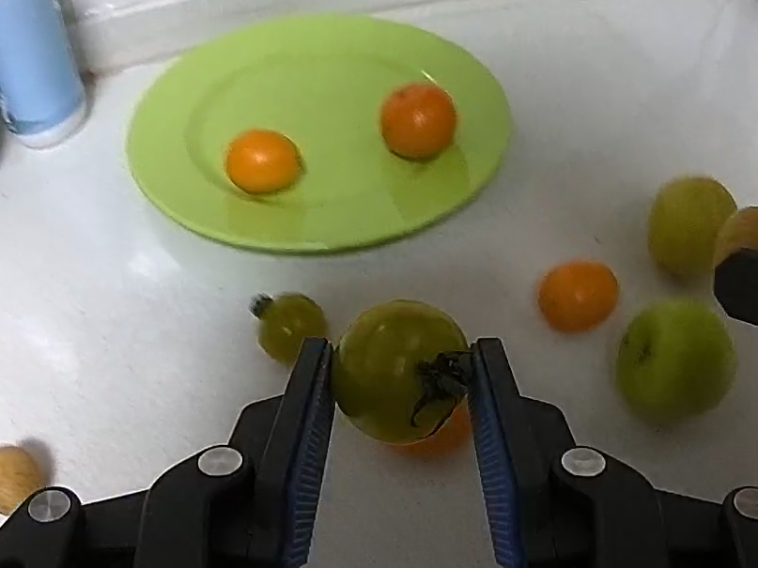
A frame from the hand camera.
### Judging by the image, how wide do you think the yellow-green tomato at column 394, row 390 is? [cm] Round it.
2 centimeters

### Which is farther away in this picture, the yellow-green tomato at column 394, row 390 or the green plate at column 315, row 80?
the green plate

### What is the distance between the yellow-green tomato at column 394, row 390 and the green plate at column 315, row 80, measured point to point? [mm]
295 millimeters

